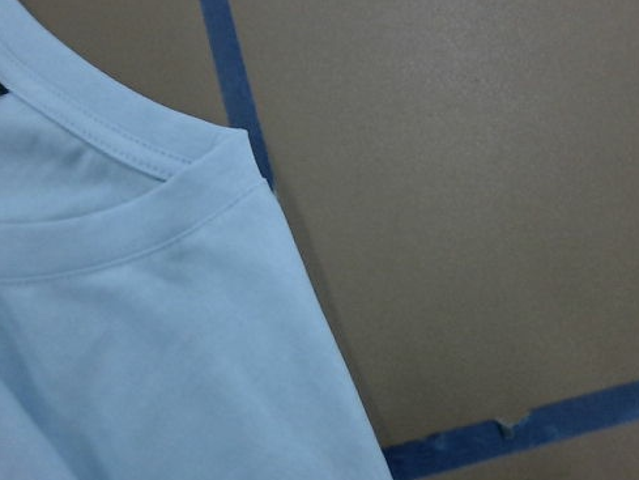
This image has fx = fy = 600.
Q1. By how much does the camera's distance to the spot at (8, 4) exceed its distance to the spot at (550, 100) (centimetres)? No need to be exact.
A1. 3 cm

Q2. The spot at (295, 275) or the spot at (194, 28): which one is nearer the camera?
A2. the spot at (295, 275)

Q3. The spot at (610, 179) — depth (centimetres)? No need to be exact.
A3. 19 cm

